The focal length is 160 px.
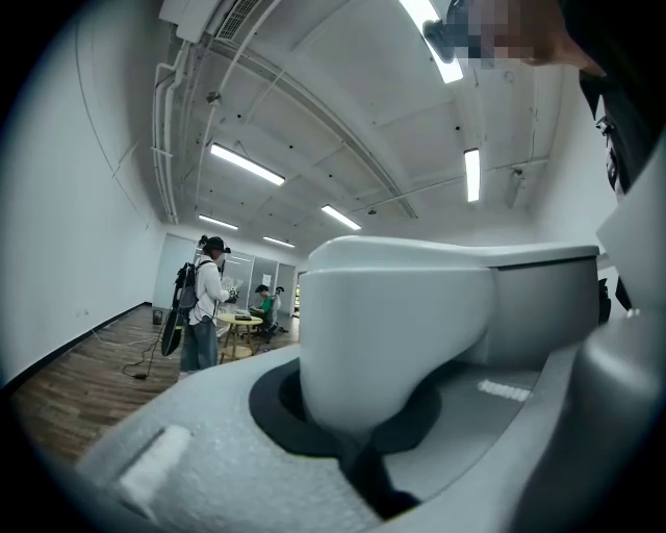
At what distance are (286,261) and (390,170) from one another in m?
5.19

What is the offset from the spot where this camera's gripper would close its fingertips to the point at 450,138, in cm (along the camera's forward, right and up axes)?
(153.9, 170.8, 187.7)

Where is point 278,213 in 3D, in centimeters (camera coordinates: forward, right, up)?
(505.8, -189.9, 163.2)

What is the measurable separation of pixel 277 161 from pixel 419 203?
131.25 inches

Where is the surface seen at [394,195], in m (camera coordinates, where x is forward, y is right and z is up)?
(3.184, 1.336, 1.469)

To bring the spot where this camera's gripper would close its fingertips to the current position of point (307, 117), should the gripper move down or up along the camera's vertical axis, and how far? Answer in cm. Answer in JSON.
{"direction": "up", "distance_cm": 219.9}

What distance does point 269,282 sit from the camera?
227.47 inches

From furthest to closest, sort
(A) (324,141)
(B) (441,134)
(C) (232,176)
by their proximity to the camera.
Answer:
(C) (232,176)
(A) (324,141)
(B) (441,134)

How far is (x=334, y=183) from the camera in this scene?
3.37 metres

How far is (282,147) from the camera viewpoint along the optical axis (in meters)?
2.41

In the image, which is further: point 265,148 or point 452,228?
point 452,228

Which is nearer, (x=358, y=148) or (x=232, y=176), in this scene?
(x=358, y=148)

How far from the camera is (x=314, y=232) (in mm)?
6292

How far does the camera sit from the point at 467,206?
3.00 metres

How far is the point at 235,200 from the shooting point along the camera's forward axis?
13.966 feet

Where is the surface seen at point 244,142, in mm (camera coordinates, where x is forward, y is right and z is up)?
(2215, -1640, 2183)

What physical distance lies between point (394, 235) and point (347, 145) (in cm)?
293.0

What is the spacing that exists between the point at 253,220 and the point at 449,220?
243.88 inches

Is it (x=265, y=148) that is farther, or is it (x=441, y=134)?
(x=265, y=148)

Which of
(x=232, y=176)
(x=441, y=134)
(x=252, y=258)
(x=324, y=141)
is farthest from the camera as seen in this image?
(x=252, y=258)

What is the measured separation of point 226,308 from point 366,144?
233.54 inches

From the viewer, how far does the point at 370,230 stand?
4.89 meters

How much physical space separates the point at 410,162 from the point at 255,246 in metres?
5.54

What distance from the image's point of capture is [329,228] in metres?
5.65

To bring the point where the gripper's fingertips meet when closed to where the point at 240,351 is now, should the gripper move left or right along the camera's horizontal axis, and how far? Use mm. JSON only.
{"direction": "left", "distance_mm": 1251}

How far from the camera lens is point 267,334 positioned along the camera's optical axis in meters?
3.12

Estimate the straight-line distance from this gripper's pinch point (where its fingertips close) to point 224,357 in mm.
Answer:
2449
